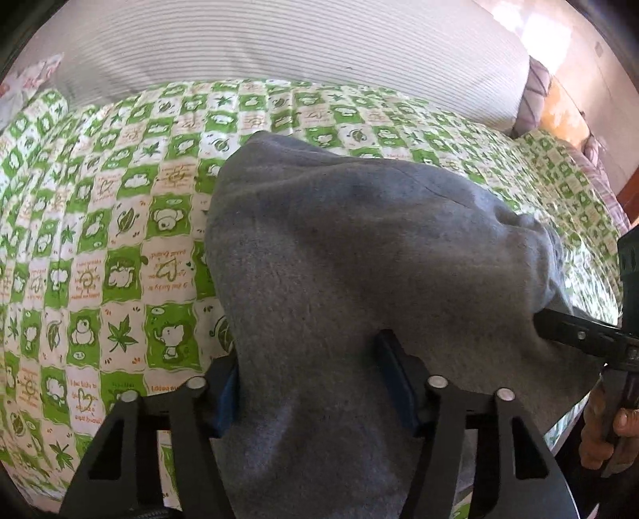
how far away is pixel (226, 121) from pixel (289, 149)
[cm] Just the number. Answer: 14.6
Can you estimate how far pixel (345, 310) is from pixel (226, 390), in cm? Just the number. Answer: 5.9
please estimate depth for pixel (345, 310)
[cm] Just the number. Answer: 10.6
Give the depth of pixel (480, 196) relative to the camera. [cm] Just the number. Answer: 15.5
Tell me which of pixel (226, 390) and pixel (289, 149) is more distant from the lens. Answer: pixel (289, 149)
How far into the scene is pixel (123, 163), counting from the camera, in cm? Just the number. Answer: 17.5
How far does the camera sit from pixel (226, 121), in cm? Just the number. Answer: 23.2
